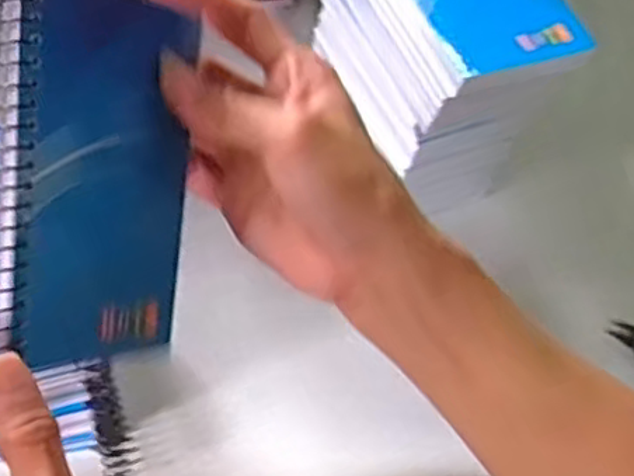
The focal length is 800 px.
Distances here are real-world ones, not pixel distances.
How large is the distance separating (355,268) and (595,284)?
278 mm

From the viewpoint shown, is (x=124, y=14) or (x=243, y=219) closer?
(x=124, y=14)

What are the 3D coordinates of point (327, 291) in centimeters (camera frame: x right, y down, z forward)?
(0.4, 2.1, 31.4)

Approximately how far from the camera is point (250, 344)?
0.488m

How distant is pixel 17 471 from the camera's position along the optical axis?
0.231m

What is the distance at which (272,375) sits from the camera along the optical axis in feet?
1.576

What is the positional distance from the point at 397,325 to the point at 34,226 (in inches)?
5.54

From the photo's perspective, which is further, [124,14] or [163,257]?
[163,257]

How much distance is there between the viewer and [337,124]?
0.997 ft

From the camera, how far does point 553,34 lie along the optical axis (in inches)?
17.60

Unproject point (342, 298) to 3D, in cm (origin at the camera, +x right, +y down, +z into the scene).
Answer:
(1.0, 2.4, 31.5)

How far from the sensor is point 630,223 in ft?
1.807

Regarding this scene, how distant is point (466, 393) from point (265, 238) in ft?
0.332

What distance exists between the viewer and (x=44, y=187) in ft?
0.854

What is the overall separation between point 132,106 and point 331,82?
81mm

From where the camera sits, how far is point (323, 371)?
48.0 centimetres

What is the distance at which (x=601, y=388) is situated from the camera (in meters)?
0.319

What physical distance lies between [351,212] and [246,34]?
86 millimetres

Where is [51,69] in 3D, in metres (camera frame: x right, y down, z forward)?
(-0.085, -0.053, 0.259)

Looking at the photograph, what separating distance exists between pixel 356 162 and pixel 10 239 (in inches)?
4.91
